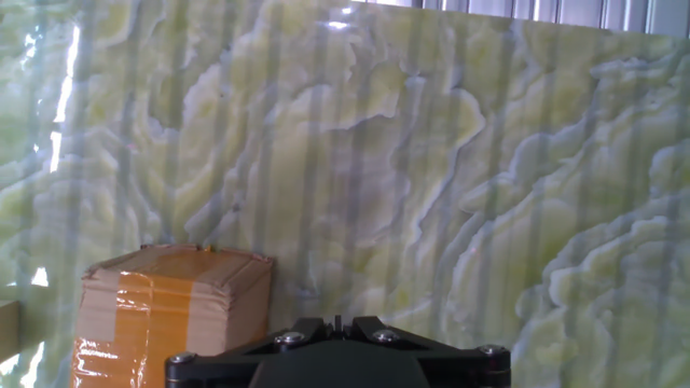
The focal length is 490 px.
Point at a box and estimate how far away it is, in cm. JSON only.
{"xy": [162, 313], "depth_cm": 30.2}
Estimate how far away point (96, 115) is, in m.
0.41
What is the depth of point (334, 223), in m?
0.42
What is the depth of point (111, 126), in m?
0.41
